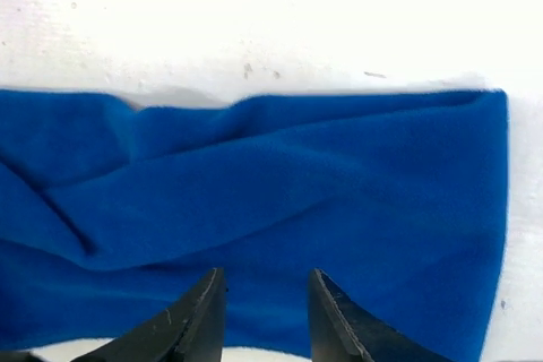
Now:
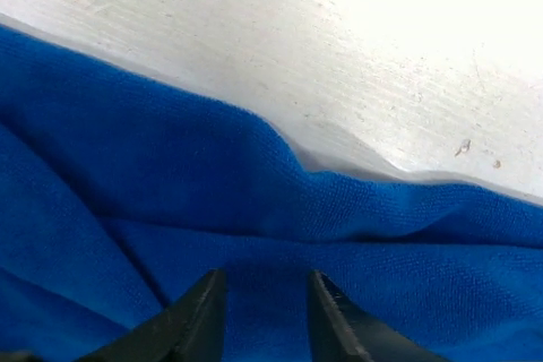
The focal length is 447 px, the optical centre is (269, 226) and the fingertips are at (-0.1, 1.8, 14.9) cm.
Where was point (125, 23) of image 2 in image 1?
[22, 64]
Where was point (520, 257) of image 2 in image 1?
[304, 131]
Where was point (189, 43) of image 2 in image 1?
[59, 64]
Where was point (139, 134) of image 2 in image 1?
[43, 126]
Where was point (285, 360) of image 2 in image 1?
[158, 256]
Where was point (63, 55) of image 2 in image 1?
out of view
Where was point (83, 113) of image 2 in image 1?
[10, 123]
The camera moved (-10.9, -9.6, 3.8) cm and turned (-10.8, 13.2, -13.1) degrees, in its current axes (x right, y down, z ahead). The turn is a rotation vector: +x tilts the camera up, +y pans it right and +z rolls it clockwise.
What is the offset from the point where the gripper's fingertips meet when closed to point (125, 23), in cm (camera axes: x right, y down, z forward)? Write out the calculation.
Same point in image 1: (22, 64)
Lens distortion: small
With the camera's turn undone = (22, 64) rotated by (10.8, -13.2, 13.1) degrees = (-105, -166)
Disparity in x = -105 − 125 = -230 px
Pixels from centre = -105 − 269 = -374 px
Depth = (focal length × move right − pixels from centre × move ahead) / disparity = (447 × (-10.9) − (-374) × 3.8) / (-230) = (-4872.3 − (-1421.2)) / (-230) = -3451.1 / (-230) = 15.0 cm
Right of the camera = (x − centre x) × depth / focal length = (125 − 269) × 15.0 / 447 = -4.8 cm
Down from the camera = (y − centre y) × depth / focal length = (23 − 226) × 15.0 / 447 = -6.8 cm
From the fingertips = (right, down, depth) − fingertips = (-4.8, -6.8, 15.0) − (-0.1, 1.8, 14.9) = (-4.7, -8.6, 0.1) cm
Between the fingers? no
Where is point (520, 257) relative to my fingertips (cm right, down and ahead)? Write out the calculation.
Same point in image 1: (304, 131)
Lens distortion: small
With the camera's turn undone = (304, 131) rotated by (10.8, -13.2, 13.1) degrees = (232, 37)
Disparity in x = 232 − 520 = -288 px
Pixels from centre = 232 − 269 = -37 px
Depth = (focal length × move right − pixels from centre × move ahead) / disparity = (447 × (-10.9) − (-37) × 3.8) / (-288) = (-4872.3 − (-140.6)) / (-288) = -4731.7 / (-288) = 16.4 cm
Right of the camera = (x − centre x) × depth / focal length = (520 − 269) × 16.4 / 447 = 9.2 cm
Down from the camera = (y − centre y) × depth / focal length = (257 − 226) × 16.4 / 447 = 1.1 cm
From the fingertips = (right, down, depth) − fingertips = (9.2, 1.1, 16.4) − (-0.1, 1.8, 14.9) = (9.3, -0.7, 1.5) cm
Between the fingers? no
